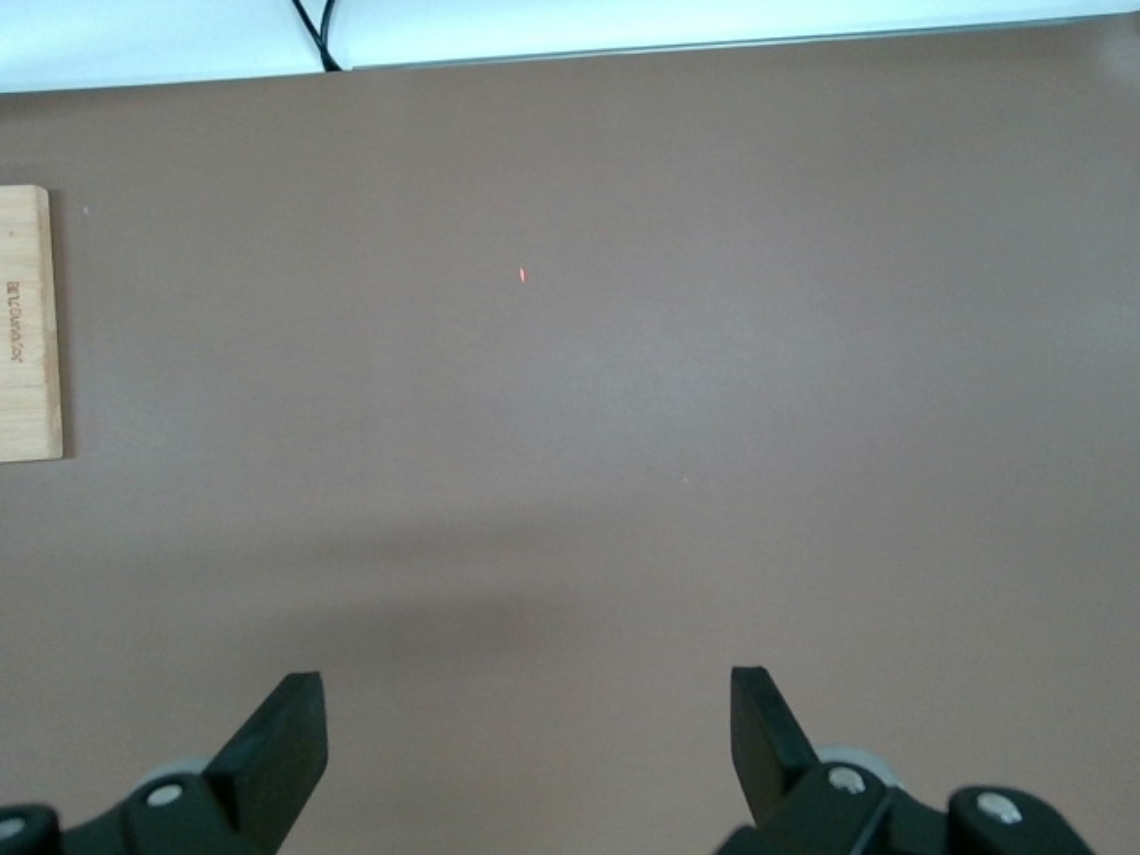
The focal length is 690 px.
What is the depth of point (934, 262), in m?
0.61
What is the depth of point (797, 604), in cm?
61.2
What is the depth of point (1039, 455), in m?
0.61
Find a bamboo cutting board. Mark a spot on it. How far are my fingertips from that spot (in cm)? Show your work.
Where the fingertips would meet: pixel (529, 681), depth: about 16.4 cm
Bamboo cutting board: pixel (29, 360), depth: about 59.7 cm
Forward = object depth - fingertip depth = 59.7 - 16.4 = 43.3 cm
Right of the fingertips: about -46.6 cm
Down from the fingertips: about -12.1 cm
Straight-line distance = sqrt(forward^2 + right^2 + down^2) = sqrt(43.3^2 + (-46.6)^2 + (-12.1)^2) = 64.8 cm
